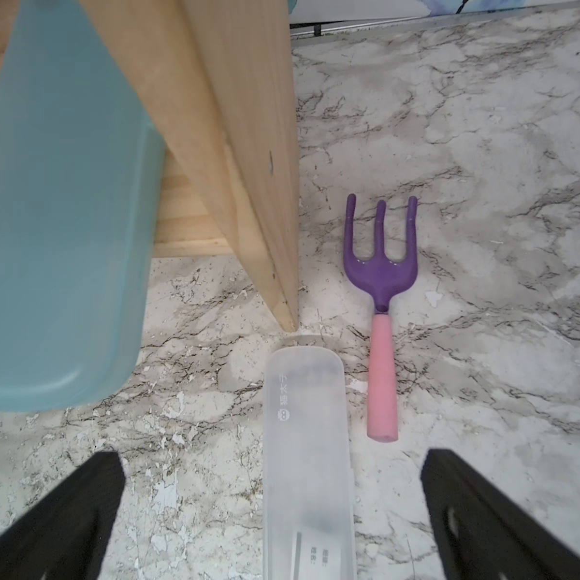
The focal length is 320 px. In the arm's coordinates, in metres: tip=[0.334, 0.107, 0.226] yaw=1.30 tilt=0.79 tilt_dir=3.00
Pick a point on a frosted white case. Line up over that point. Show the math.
Frosted white case: pixel (306, 451)
Spot straight below the gripper: (299, 427)
Offset right in the image ≈ 0.005 m
Offset up in the image ≈ -0.018 m
Image right, in the arm's axes = (cos(yaw), sin(yaw)) = (cos(1.30), sin(1.30)) = (0.267, 0.964)
Image up, in the arm's axes = (-sin(yaw), cos(yaw)) = (-0.964, 0.267)
Move = offset right · image right + offset up · image up = 0.005 · (0.267, 0.964) + (-0.018) · (-0.964, 0.267) = (0.019, 0.000) m
Goal = tip + move = (0.334, 0.107) + (0.019, 0.000) = (0.353, 0.107) m
Length of the move = √(0.019² + 0.000²) = 0.019 m
Lined up before moving (within 0.02 m)? 0.019 < 0.02, so yes
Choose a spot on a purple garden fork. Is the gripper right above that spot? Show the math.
Purple garden fork: pixel (381, 260)
Spot straight below the gripper: (299, 427)
Offset right in the image ≈ 0.084 m
Offset up in the image ≈ 0.145 m
Image right, in the arm's axes = (cos(yaw), sin(yaw)) = (cos(1.30), sin(1.30)) = (0.267, 0.964)
Image up, in the arm's axes = (-sin(yaw), cos(yaw)) = (-0.964, 0.267)
Move = offset right · image right + offset up · image up = 0.084 · (0.267, 0.964) + 0.145 · (-0.964, 0.267) = (-0.117, 0.120) m
Goal = tip + move = (0.334, 0.107) + (-0.117, 0.120) = (0.217, 0.227) m
Length of the move = √((-0.117)² + 0.120²) = 0.168 m
Lined up (within 0.02 m)? 0.168 ≥ 0.02, so no
